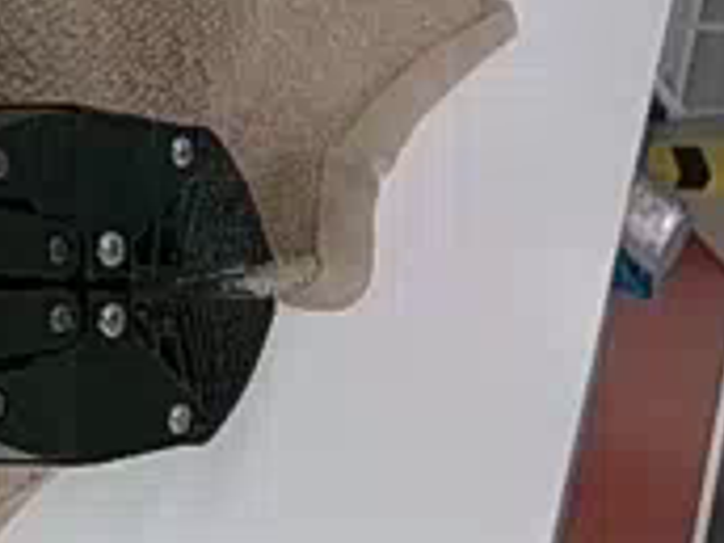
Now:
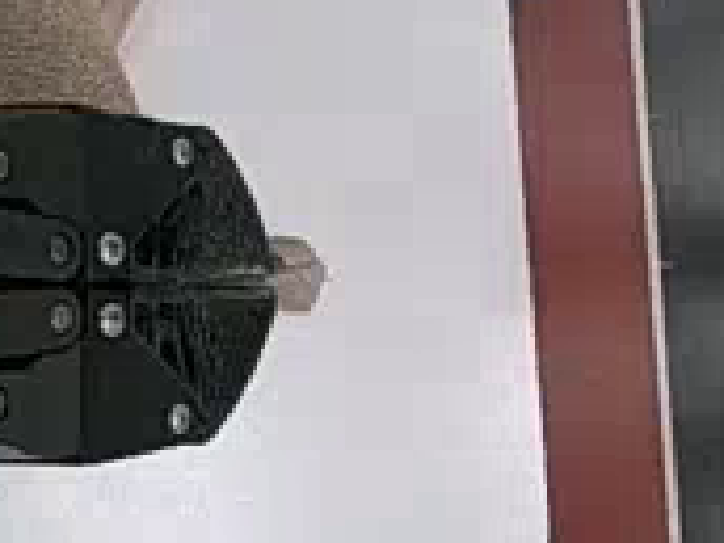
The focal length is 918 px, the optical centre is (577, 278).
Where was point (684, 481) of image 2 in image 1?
out of view
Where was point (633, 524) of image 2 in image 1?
out of view
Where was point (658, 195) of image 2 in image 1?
[714, 513]
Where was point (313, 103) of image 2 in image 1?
out of view
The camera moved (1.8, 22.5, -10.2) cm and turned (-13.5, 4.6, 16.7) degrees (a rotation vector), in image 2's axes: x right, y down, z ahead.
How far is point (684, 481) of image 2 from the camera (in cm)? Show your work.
Same point in image 1: out of view, so can't triangulate
Depth by eye ≈ 324.3 cm
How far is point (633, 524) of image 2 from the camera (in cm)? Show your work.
Same point in image 1: out of view, so can't triangulate
Depth by eye ≈ 281.4 cm
